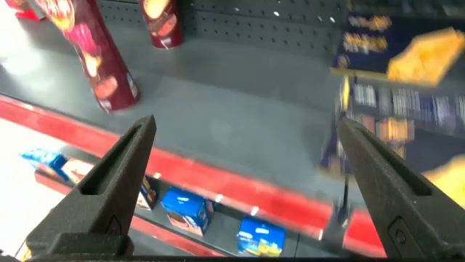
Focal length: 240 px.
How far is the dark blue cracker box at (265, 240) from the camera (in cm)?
51.6
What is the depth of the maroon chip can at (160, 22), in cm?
47.2
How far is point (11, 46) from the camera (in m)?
0.541
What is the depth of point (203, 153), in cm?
31.6
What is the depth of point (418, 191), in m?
0.079
